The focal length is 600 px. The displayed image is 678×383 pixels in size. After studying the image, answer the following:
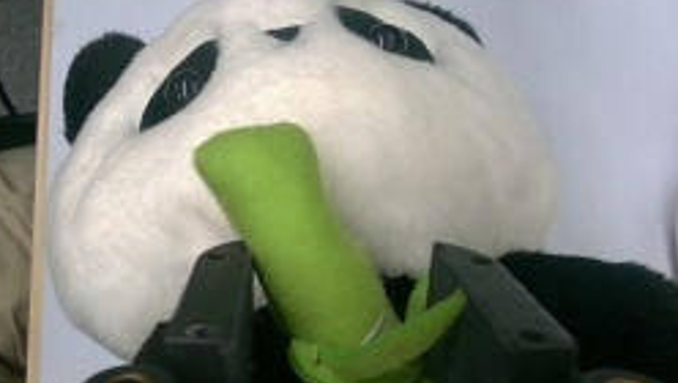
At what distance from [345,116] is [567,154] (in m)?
0.154

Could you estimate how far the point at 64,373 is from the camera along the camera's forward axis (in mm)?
210

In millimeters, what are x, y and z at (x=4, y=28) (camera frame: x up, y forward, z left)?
(308, 1095, 632)

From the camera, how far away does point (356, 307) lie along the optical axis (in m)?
0.103

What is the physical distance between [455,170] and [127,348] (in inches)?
3.31

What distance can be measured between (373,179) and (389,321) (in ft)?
0.092

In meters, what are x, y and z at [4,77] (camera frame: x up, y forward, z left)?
(0.209, 1.055, 0.612)

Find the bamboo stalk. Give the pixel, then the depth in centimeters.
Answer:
(293, 217), 10.1 centimeters

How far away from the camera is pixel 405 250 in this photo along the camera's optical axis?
12.7 centimetres

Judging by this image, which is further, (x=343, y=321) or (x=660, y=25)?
(x=660, y=25)

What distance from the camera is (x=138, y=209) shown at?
12.3cm

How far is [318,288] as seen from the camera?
0.101m

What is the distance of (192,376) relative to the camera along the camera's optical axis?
70 mm

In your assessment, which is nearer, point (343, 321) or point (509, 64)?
point (343, 321)

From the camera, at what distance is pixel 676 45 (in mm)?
265

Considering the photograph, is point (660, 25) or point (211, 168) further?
point (660, 25)

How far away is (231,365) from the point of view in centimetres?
7.1

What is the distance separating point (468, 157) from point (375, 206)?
2.6cm
